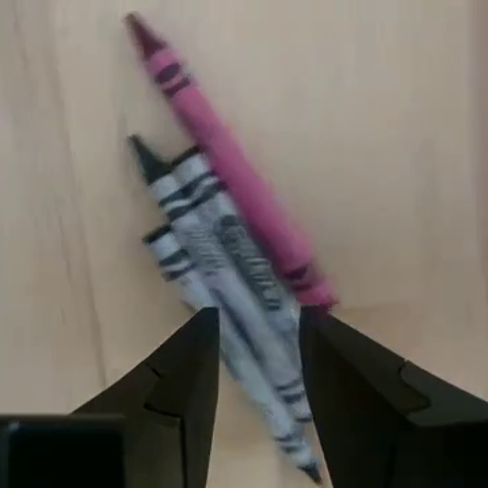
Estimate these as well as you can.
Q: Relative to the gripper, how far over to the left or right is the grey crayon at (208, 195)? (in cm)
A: Left: 1.4 centimetres
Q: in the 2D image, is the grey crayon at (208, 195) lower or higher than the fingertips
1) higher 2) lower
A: 1
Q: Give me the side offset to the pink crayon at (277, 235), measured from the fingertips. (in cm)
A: Right: 0.4 centimetres
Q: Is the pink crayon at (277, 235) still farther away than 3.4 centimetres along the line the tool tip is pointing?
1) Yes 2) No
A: 2
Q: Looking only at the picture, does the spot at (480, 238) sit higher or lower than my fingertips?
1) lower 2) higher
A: 2
